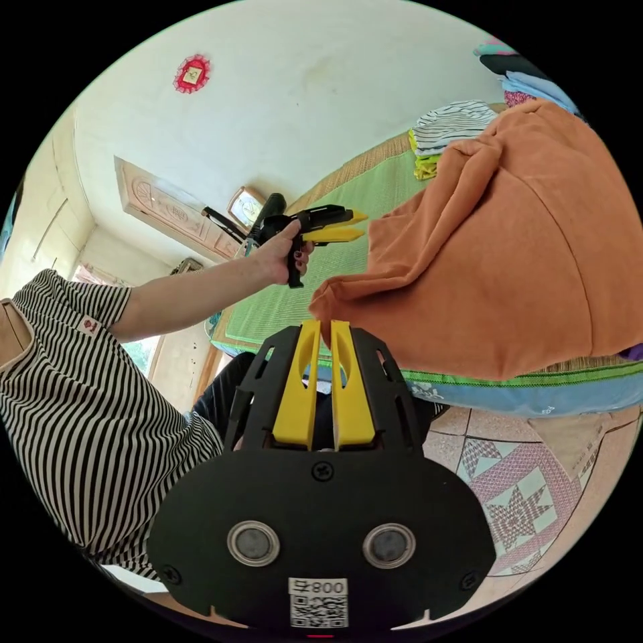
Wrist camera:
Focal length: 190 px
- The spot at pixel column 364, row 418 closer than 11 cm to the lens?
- yes
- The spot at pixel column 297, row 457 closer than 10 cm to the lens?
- yes
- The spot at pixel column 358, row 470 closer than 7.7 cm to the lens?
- yes
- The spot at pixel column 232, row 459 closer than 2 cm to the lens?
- no
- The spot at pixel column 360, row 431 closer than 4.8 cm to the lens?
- no
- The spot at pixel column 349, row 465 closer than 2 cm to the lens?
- no
